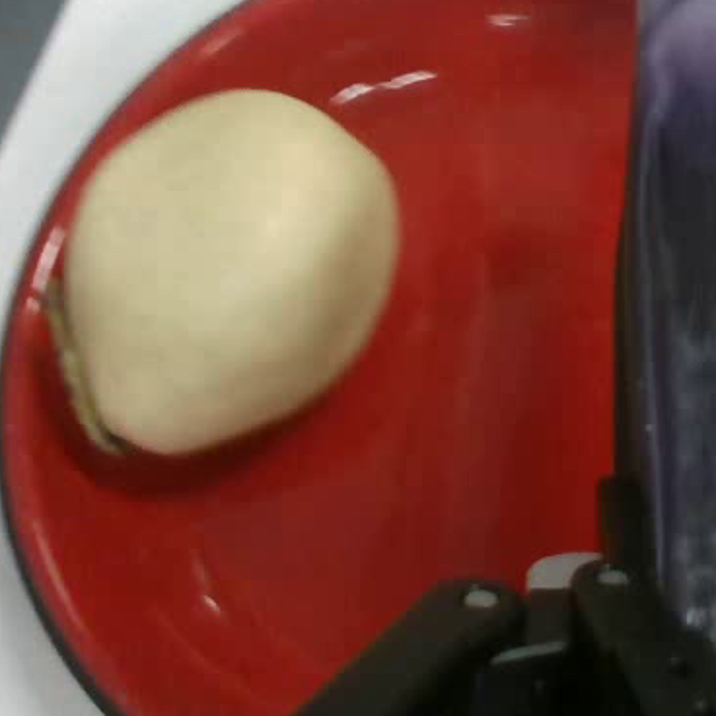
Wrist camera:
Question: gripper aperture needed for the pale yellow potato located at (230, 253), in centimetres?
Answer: Something like 8.0 centimetres.

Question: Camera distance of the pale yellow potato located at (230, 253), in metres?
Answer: The depth is 0.259 metres.

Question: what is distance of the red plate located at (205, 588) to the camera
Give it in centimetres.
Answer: It's about 29.2 centimetres away.

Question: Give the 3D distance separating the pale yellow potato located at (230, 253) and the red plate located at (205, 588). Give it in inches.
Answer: About 3.5 inches.

